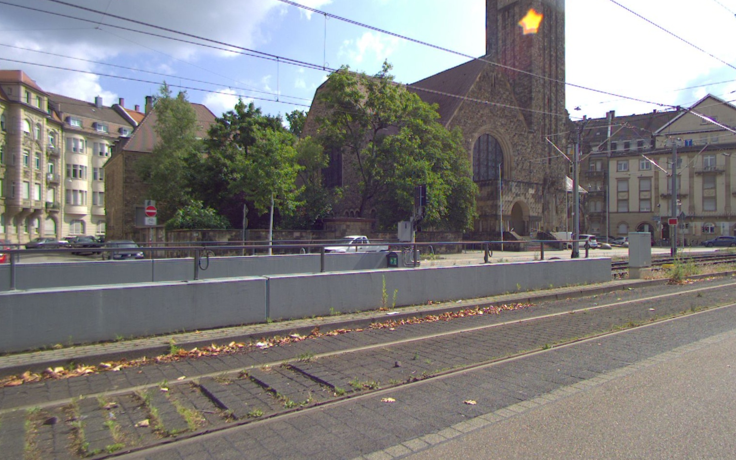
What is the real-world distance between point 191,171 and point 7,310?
32093mm

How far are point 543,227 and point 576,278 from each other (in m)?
47.9

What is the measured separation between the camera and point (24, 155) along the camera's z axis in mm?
59706

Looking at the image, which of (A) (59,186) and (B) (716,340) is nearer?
(B) (716,340)

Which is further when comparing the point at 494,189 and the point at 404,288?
the point at 494,189

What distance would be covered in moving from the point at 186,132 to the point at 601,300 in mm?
42297

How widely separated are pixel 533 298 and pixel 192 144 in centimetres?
4132

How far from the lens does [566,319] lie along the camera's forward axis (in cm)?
763

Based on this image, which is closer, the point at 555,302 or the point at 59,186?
the point at 555,302

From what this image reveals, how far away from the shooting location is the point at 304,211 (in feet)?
109

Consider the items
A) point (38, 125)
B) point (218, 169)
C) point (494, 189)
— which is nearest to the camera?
point (218, 169)

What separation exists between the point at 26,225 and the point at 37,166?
24.2 ft

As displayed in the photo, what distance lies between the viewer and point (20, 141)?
5791 centimetres

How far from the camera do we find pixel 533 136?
184ft

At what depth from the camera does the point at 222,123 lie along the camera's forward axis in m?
37.9

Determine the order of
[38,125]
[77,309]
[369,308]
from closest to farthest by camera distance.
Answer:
[77,309] → [369,308] → [38,125]

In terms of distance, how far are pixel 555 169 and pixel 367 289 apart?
2215 inches

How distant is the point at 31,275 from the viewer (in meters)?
12.0

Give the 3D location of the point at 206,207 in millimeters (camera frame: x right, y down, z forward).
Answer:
(-10800, -1454, 32322)

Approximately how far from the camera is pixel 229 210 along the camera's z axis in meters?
34.1

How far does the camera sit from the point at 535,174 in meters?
56.1

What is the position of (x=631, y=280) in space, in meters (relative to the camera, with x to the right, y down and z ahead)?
(7.09, 1.29, 12.56)

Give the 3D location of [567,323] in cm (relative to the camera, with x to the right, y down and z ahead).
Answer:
(313, 142, 737)
